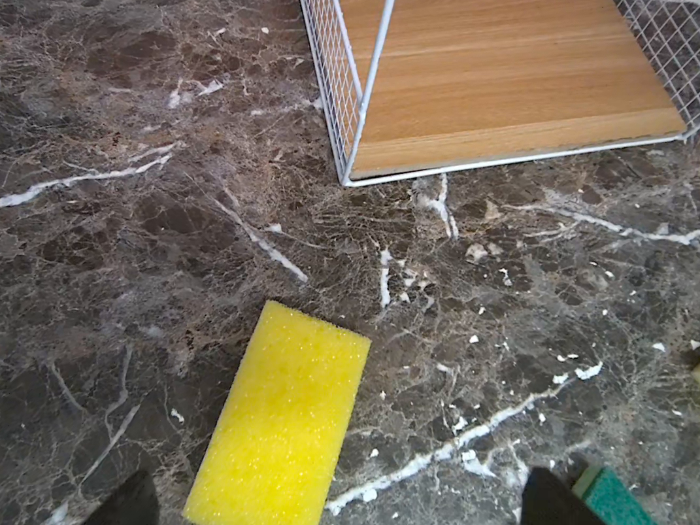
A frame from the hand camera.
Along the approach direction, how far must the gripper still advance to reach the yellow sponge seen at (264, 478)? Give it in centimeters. 9 centimeters
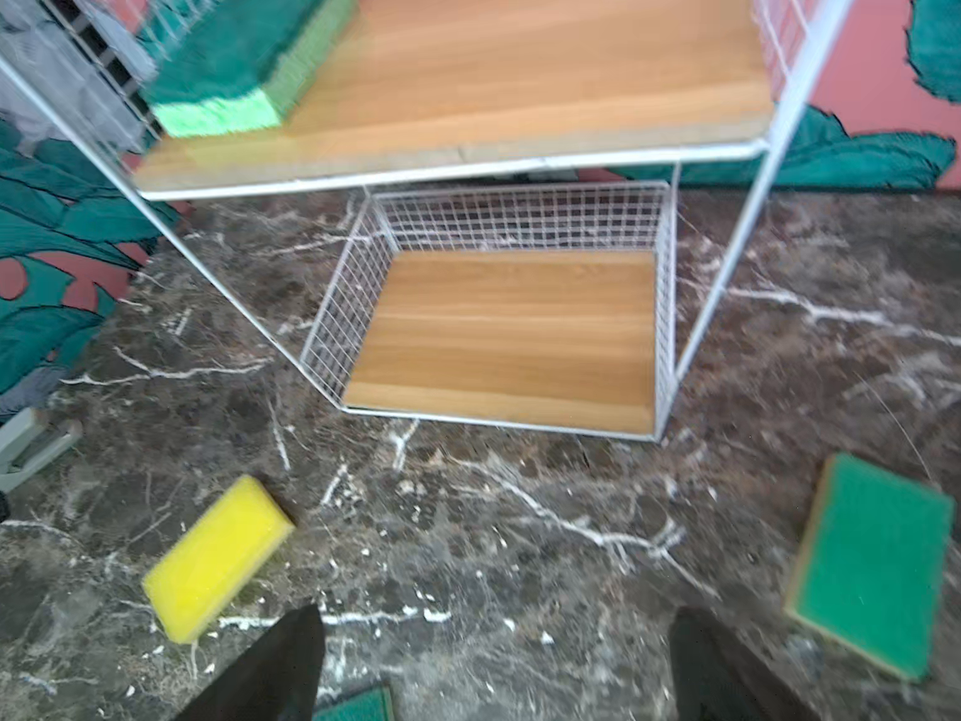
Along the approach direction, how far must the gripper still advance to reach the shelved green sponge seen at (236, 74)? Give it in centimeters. 18 centimeters
